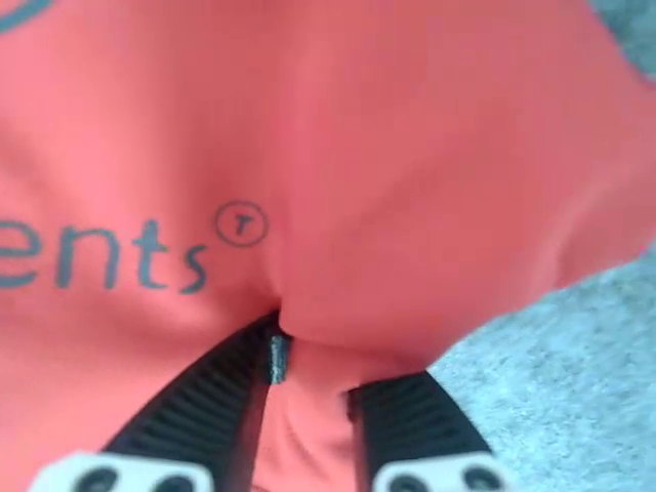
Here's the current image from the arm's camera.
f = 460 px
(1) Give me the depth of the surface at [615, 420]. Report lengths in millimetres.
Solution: 150 mm
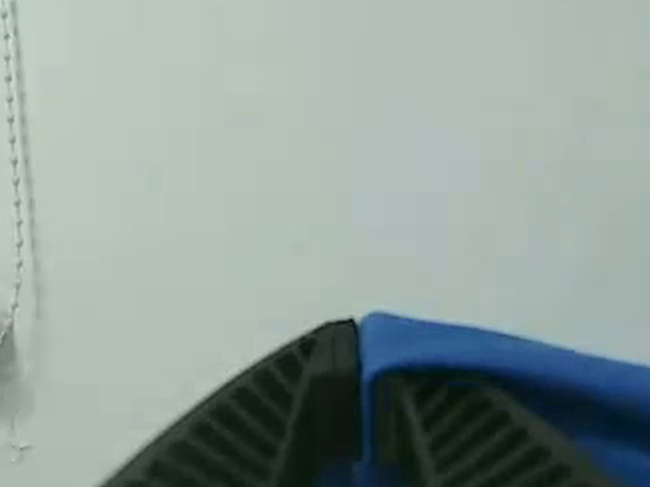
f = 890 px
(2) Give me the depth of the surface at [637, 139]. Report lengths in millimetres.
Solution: 509 mm
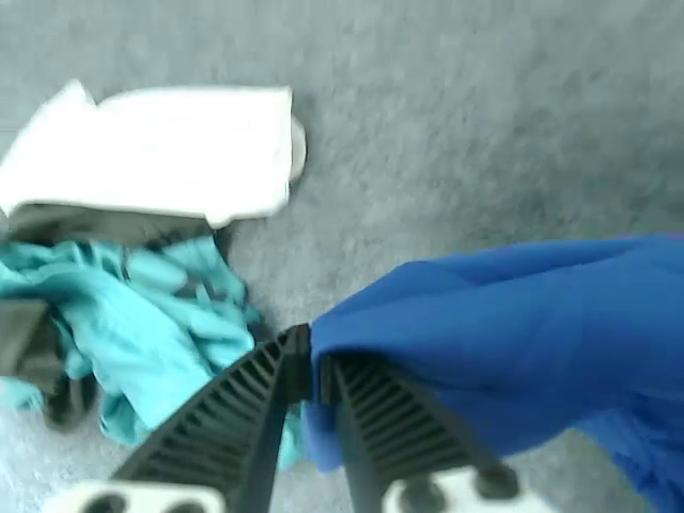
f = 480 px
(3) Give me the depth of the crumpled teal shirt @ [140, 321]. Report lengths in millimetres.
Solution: 293 mm
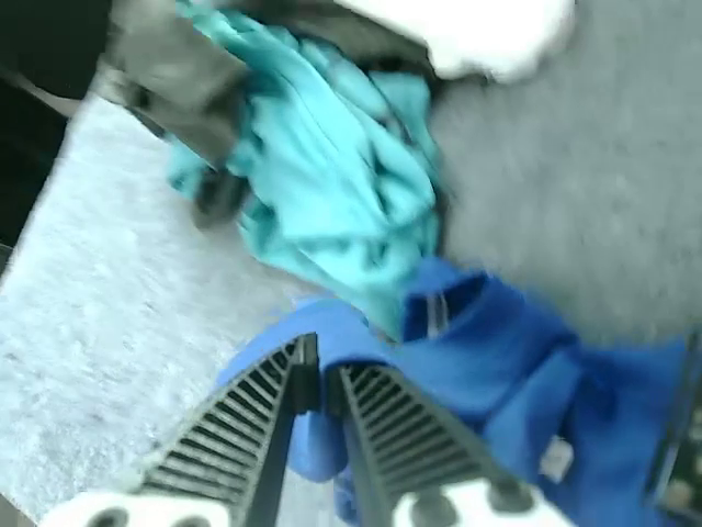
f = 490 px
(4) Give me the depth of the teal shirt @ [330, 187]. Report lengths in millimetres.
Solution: 279 mm
